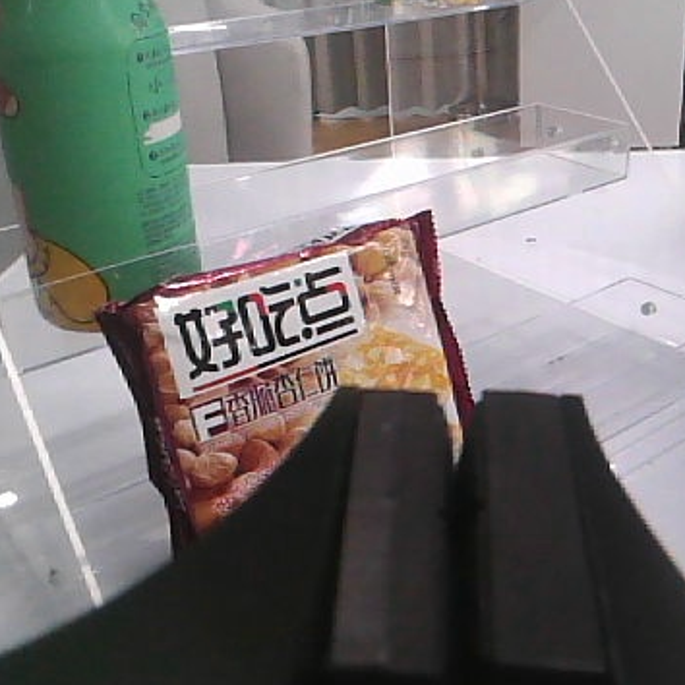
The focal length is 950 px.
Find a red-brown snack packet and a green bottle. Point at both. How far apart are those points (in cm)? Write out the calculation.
Red-brown snack packet: at (233, 355), depth ≈ 34.9 cm
Green bottle: at (78, 45), depth ≈ 33.4 cm
Difference in the image plane ≈ 12.1 cm
Depth difference = 34.9 - 33.4 = 1.5 cm
Total distance = sqrt(difference in the image plane^2 + depth difference^2) = sqrt(12.1^2 + 1.5^2) = 12.2 cm
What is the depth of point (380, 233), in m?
0.392
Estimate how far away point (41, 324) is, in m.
0.362
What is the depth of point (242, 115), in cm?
161.1
